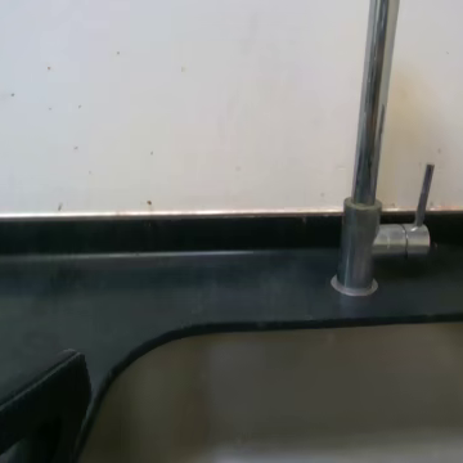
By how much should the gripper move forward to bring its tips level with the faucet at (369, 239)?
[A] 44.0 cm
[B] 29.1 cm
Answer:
[B]
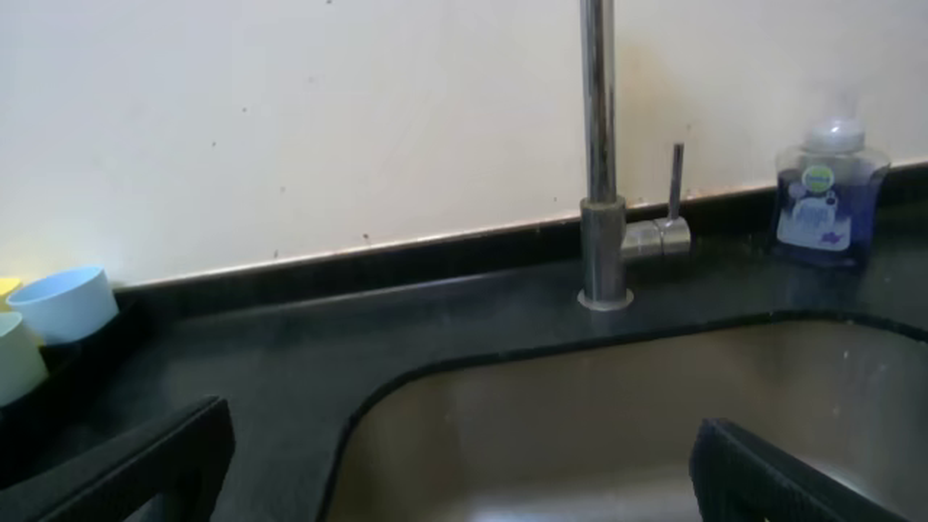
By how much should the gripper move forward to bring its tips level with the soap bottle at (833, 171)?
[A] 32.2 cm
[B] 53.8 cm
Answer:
[A]
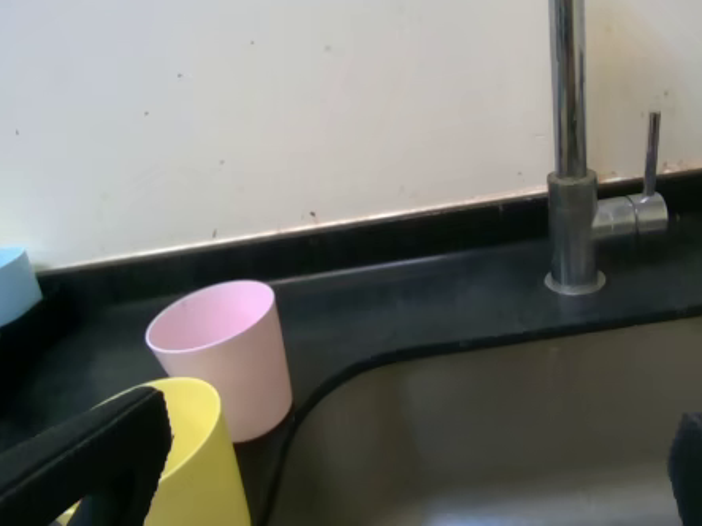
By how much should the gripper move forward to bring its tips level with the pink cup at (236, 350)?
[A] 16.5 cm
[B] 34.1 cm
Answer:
[A]
